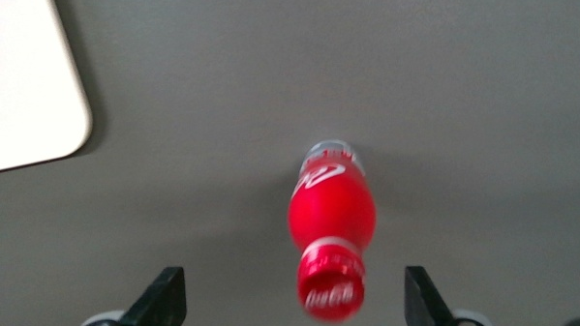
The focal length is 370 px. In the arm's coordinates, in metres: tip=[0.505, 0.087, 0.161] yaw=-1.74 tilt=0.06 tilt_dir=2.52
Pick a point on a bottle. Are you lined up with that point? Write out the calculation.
Bottle: pixel (331, 218)
Spot straight below the gripper: (290, 273)
Gap right in the picture ≈ 0.018 m
Gap up in the picture ≈ 0.014 m
Picture right, in the arm's axes = (cos(yaw), sin(yaw)) = (cos(-1.74), sin(-1.74)) = (-0.168, -0.986)
Picture up, in the arm's axes = (-sin(yaw), cos(yaw)) = (0.986, -0.168)
Move = gap right × picture right + gap up × picture up = 0.018 × (-0.168, -0.986) + 0.014 × (0.986, -0.168) = (0.011, -0.020) m
Goal = tip + move = (0.505, 0.087) + (0.011, -0.020) = (0.516, 0.067) m
Distance to move = √(0.011² + (-0.020)²) = 0.023 m
Lined up (within 0.02 m)? 0.023 ≥ 0.02, so no
